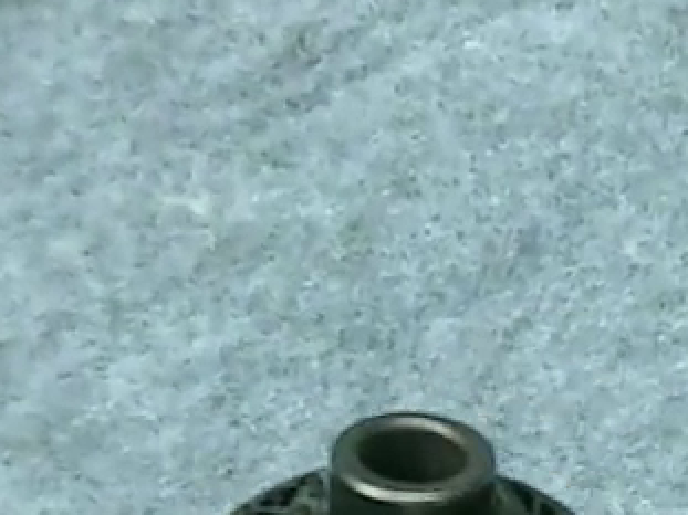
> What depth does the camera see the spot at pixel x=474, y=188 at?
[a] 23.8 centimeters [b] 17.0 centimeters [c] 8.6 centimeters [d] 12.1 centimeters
b
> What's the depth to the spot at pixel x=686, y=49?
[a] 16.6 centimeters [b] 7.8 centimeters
a
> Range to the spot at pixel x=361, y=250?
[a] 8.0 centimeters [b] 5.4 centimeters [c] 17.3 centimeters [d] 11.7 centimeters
c
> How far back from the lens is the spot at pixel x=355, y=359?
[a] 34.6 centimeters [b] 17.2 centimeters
b
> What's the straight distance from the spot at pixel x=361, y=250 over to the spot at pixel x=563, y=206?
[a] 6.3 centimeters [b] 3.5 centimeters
b
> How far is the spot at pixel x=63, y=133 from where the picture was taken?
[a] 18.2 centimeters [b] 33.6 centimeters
a
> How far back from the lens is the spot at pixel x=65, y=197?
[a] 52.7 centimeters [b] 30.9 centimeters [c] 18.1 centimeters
c
